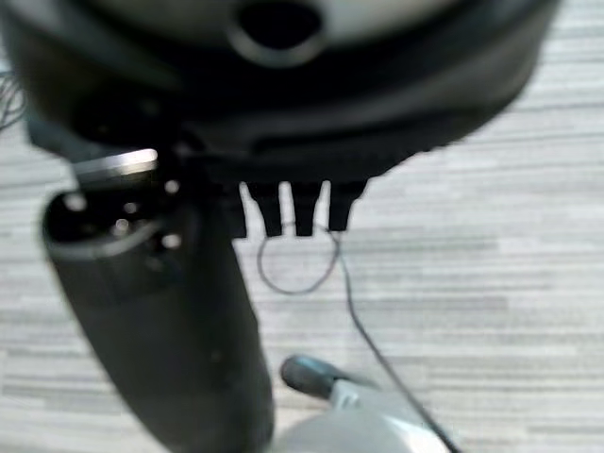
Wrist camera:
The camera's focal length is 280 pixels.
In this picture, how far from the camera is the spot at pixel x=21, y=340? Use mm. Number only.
696
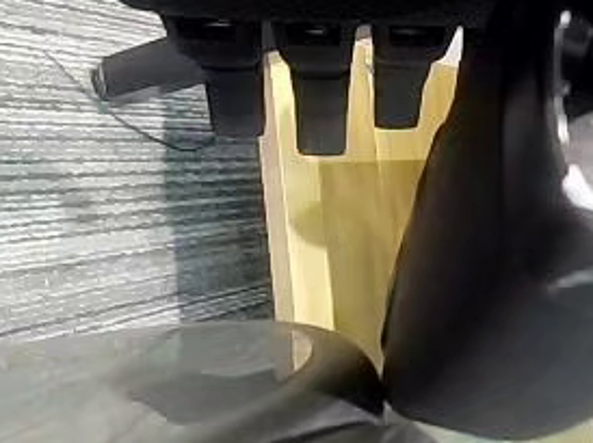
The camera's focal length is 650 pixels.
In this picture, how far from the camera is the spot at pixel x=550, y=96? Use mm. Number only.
56
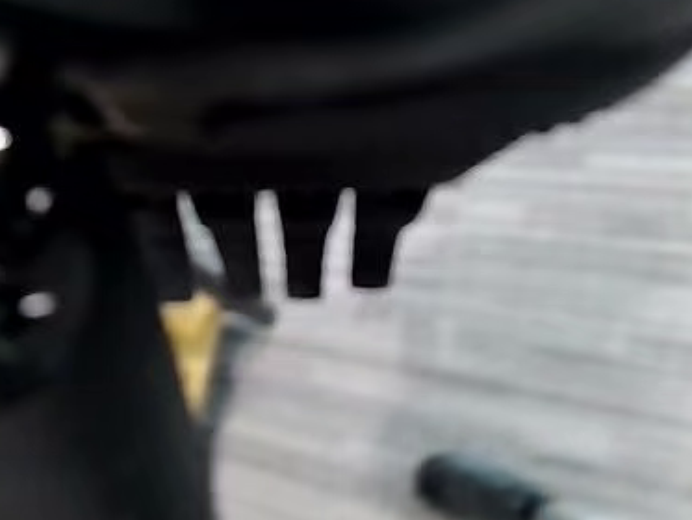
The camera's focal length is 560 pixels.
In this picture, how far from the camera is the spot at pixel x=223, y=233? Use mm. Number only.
109
